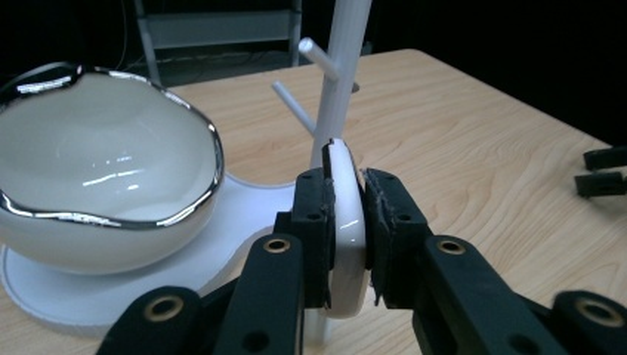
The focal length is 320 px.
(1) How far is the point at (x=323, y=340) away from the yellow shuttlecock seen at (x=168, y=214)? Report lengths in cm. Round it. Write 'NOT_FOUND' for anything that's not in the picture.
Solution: NOT_FOUND
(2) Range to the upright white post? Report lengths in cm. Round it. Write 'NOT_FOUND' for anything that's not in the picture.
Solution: Roughly 20 centimetres.
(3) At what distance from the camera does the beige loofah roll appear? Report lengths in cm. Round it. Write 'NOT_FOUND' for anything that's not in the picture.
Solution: NOT_FOUND
